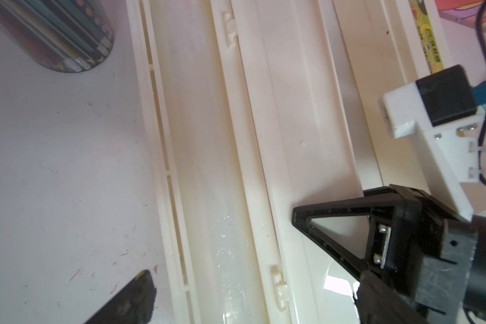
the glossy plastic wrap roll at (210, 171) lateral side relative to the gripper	left
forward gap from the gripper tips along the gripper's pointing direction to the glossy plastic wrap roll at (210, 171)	4.3 inches
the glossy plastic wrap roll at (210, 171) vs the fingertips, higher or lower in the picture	higher
